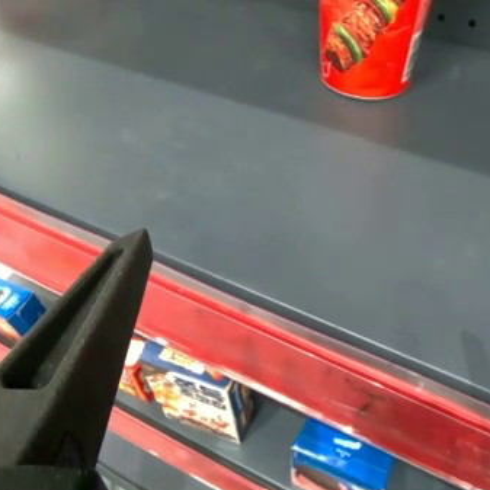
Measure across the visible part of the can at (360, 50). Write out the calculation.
Physical size ≈ 6.3 cm
Opposite edges: (320, 50), (416, 50)
Apparent size = 416 - 320 = 96 px
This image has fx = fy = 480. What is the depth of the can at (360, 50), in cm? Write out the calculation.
Distance from the camera = focal length × physical size / apparent size = 480 × 6.3 / 96 = 31.5 cm
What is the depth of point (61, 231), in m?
0.242
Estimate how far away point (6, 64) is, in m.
0.337
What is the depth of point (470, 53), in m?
0.364
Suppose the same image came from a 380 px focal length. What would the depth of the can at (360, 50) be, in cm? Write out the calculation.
Distance from the camera = focal length × physical size / apparent size = 380 × 6.3 / 96 = 24.9 cm
